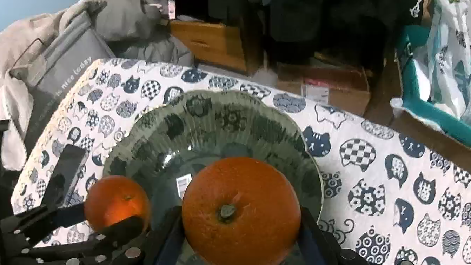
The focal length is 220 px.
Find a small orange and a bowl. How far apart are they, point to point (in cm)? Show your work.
Small orange: pixel (240, 212), depth ≈ 8.9 cm
Bowl: pixel (201, 126), depth ≈ 27.3 cm
Difference across the image ≈ 7.9 cm
Depth difference = 27.3 − 8.9 = 18.4 cm
Distance = √(difference across the image² + depth difference²) = √(7.9² + 18.4²) = 20.0 cm
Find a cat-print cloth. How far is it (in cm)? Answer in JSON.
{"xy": [396, 203], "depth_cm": 17.8}
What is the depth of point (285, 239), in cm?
9.1
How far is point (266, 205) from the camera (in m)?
0.091
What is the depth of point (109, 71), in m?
0.358
